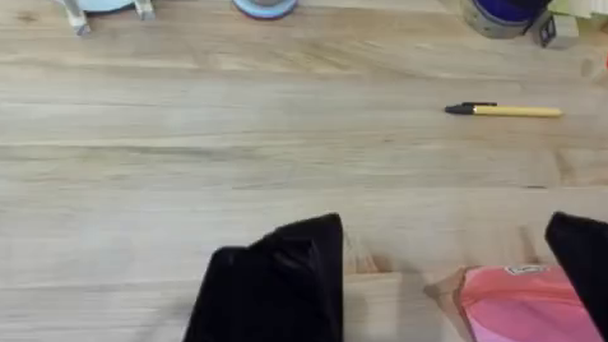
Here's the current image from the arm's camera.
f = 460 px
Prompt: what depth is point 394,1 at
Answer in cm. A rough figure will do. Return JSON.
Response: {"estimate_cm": 58}

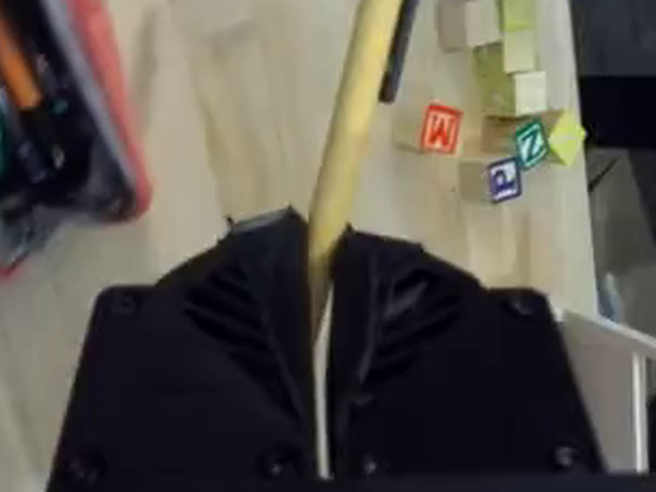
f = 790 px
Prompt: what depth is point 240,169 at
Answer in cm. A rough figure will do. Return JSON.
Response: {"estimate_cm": 46}

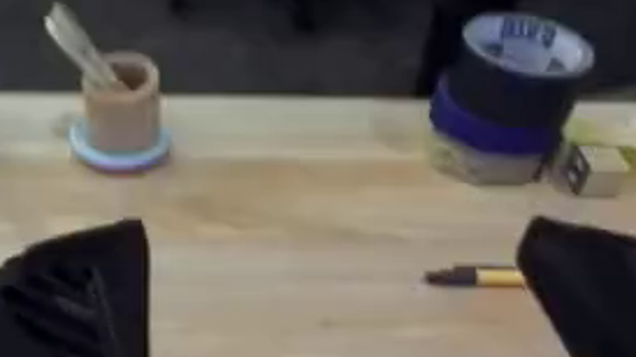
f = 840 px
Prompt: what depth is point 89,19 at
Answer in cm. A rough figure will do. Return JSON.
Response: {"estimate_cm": 250}

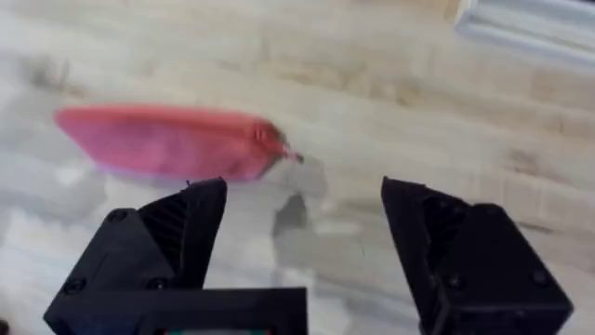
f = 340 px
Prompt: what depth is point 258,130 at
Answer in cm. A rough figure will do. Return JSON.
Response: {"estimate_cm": 34}

